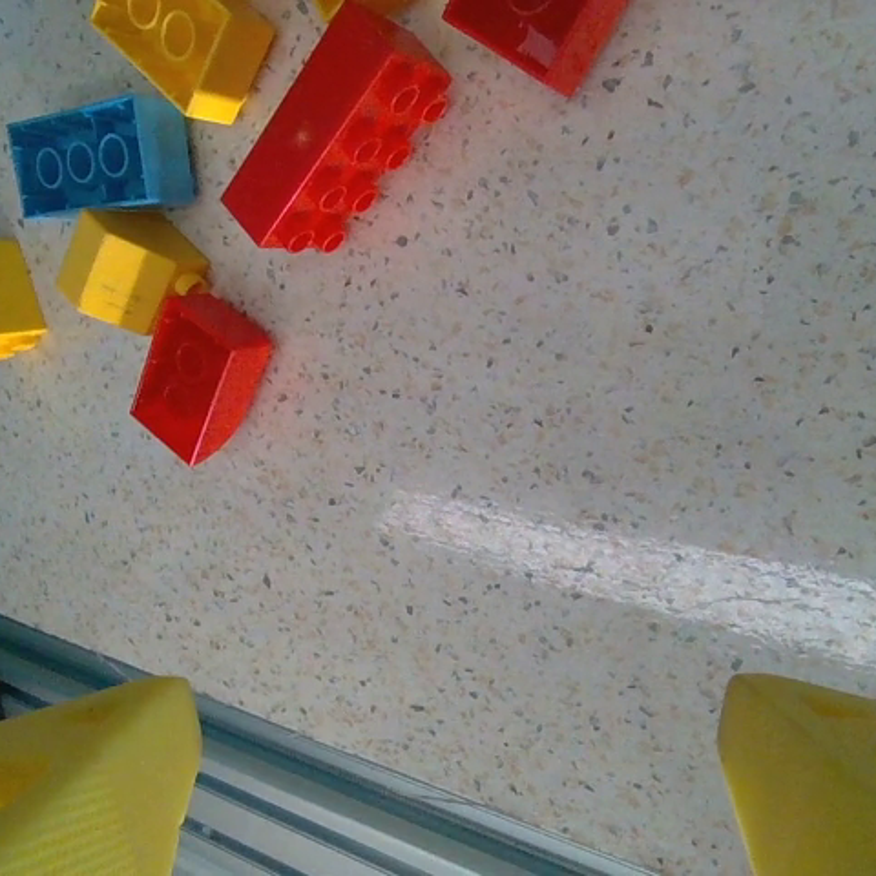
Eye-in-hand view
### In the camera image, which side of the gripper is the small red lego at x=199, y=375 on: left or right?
left

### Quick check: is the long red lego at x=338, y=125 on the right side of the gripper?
No.

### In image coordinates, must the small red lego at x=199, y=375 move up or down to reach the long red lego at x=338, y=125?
up

